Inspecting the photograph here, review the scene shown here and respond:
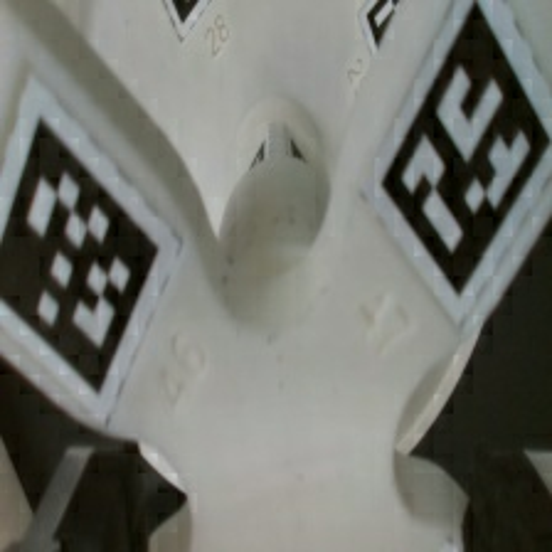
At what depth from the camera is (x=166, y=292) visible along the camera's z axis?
0.065 meters

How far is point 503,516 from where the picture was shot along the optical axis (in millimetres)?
69

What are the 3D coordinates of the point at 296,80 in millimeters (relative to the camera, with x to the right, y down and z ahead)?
(7, -47, 169)

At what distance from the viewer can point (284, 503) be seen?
78 mm

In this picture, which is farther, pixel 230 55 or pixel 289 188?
pixel 230 55

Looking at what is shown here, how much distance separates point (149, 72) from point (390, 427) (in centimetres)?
13.5

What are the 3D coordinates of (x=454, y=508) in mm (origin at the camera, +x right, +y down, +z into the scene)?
(36, 27, 80)

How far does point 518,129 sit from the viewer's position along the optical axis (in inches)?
2.42

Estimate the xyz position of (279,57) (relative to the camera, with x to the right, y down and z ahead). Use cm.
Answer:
(0.0, -5.1, 16.6)

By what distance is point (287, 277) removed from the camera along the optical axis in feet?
0.250

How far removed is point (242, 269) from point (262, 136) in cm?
10.0

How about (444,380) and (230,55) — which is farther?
(444,380)

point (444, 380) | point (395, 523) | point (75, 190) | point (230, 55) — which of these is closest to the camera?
point (75, 190)

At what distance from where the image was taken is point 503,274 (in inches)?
2.67

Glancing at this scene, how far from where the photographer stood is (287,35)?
164 mm

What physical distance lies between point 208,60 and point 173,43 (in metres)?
0.015

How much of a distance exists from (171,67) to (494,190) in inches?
5.38

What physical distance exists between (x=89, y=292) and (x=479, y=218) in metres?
0.065

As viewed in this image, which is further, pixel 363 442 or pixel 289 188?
pixel 289 188

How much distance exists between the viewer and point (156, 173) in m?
0.062

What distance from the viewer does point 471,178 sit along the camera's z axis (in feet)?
0.207

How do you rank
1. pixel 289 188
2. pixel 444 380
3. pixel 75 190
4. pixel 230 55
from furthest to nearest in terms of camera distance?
pixel 444 380 → pixel 230 55 → pixel 289 188 → pixel 75 190
